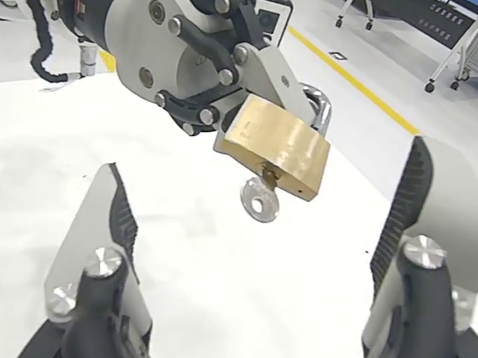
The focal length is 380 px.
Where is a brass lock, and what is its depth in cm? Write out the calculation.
Position in the image: (276, 145)
Edges: (235, 119), (322, 179)
Size in the image = sqrt((322 - 235)**2 + (179 - 119)**2) = 106 px
Real size ~ 4.6 cm
Distance from the camera = focal length * real size / size in the image = 380 * 4.6 / 106 = 16.5 cm
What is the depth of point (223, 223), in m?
0.409
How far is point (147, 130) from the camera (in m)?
0.496
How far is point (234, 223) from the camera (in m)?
0.413
